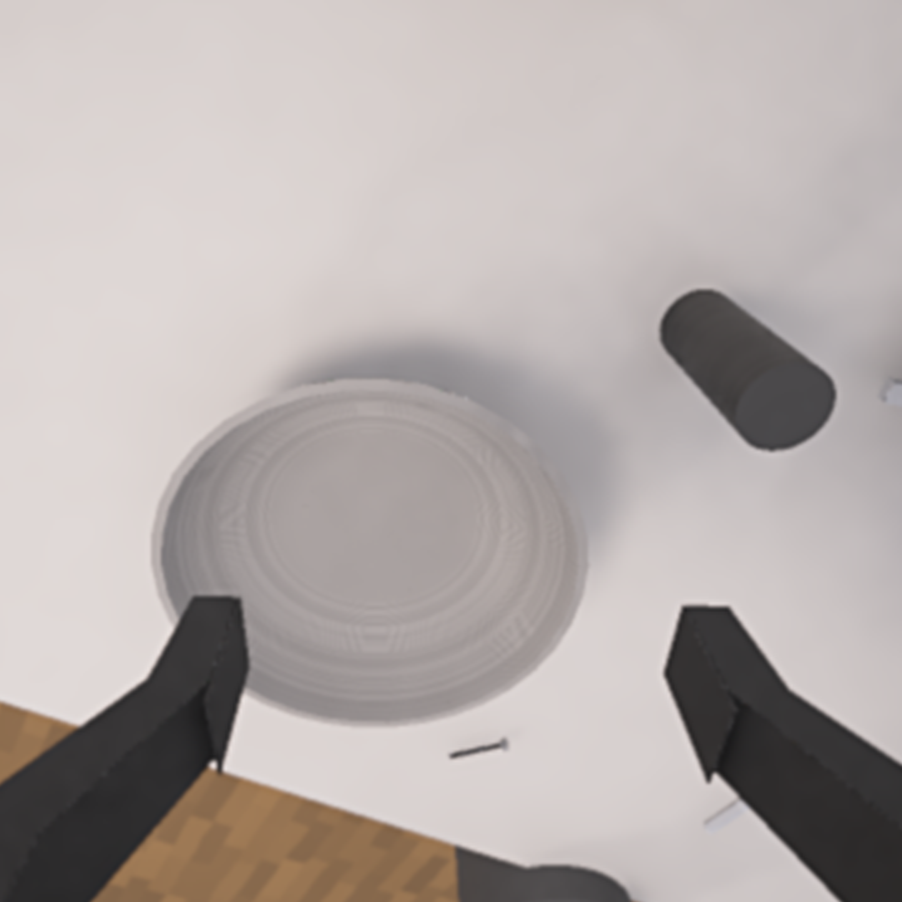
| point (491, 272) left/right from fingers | 0.014 meters to the right |
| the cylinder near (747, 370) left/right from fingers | 0.068 meters to the right |
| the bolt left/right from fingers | 0.021 meters to the right |
